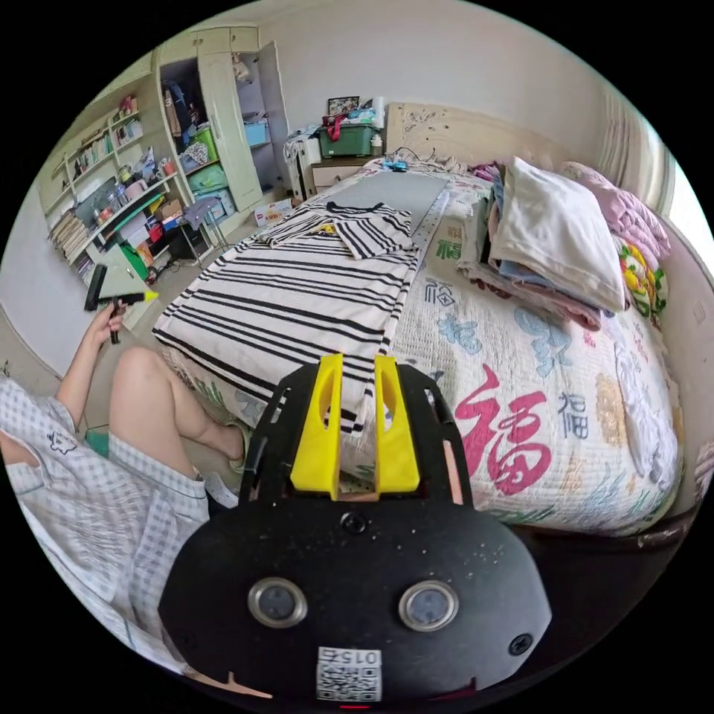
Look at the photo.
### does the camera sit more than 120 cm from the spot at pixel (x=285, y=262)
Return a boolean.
false

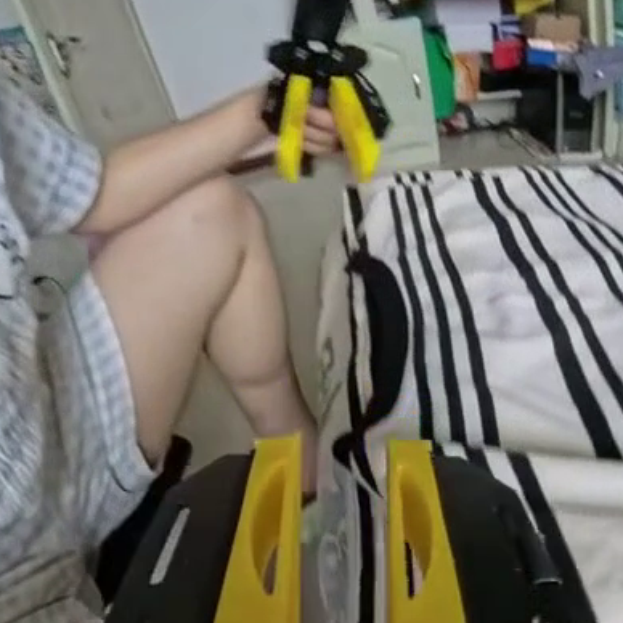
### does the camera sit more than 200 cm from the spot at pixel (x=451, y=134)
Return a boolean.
true

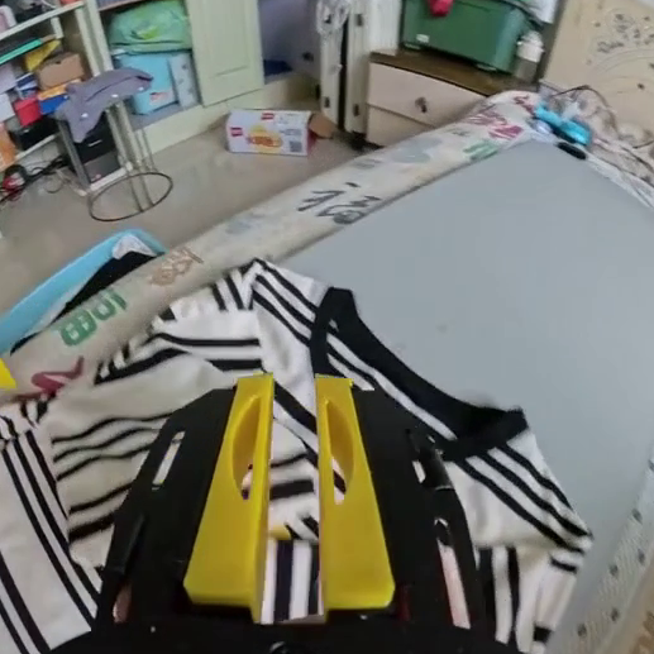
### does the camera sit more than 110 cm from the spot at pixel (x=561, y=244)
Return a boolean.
false

